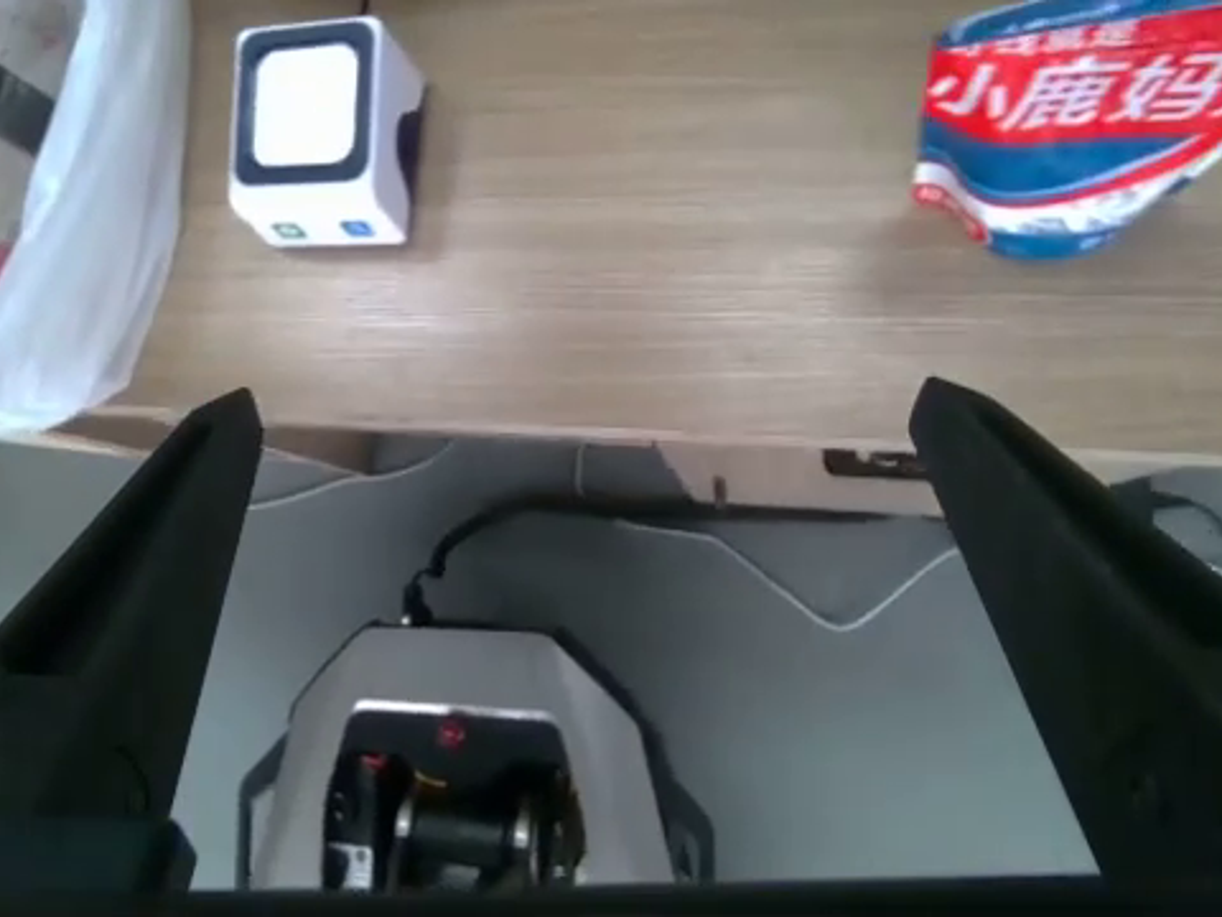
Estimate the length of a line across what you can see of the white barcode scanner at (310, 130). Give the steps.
Real size ≈ 10.6 cm
Edges: (233, 126), (419, 136)
Size in pixels = √((419 − 233)² + (136 − 126)²) = 186 px
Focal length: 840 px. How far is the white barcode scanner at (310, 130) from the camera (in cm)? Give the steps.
Distance = focal length × real size ÷ size in pixels = 840 × 10.6 ÷ 186 = 47.9 cm
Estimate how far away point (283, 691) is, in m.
1.242
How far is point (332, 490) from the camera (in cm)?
127.3
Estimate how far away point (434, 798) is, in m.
1.047
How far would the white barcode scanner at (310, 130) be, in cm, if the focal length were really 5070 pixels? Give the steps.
Distance = focal length × real size ÷ size in pixels = 5070 × 10.6 ÷ 186 = 288.9 cm
